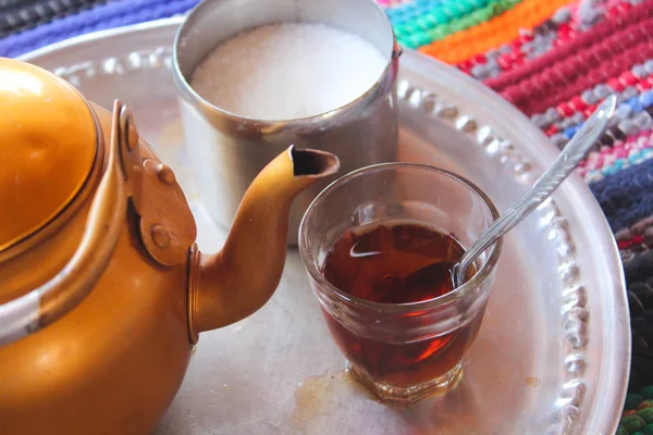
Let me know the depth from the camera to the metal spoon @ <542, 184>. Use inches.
14.7 in or so.
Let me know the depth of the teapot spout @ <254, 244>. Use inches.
13.7 in or so.
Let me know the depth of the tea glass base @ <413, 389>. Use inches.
15.3 in or so.
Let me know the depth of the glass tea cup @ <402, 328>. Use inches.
14.1 in or so.
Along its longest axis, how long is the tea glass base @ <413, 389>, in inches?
around 1.3 in
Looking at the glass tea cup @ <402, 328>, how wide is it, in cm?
The glass tea cup @ <402, 328>: about 6.1 cm.
